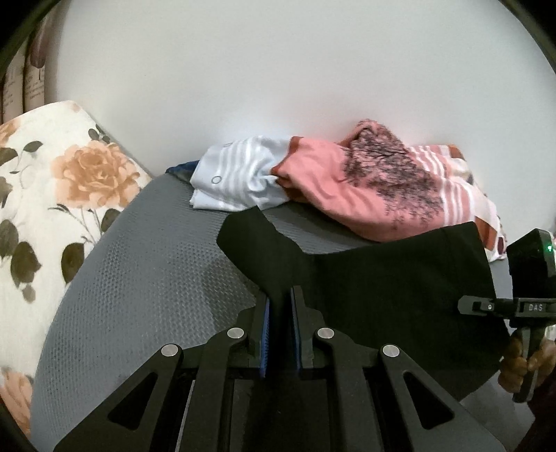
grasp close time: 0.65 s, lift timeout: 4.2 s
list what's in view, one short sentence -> There's a black cloth, a grey padded surface, a floral cloth, some red, white and blue patterned fabrics, black gripper parts, part of a hand and a pale wall.
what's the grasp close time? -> 0.65 s
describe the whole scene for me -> A piece of black cloth is held up by grippers over a grey padded surface that looks like a bed or mattress. Folded or bunched patterned fabrics lie along the far edge, and a floral cloth is on the left. The wall behind is plain and pale.
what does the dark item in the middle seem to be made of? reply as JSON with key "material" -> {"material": "fabric"}
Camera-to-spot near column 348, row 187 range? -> 286 mm.
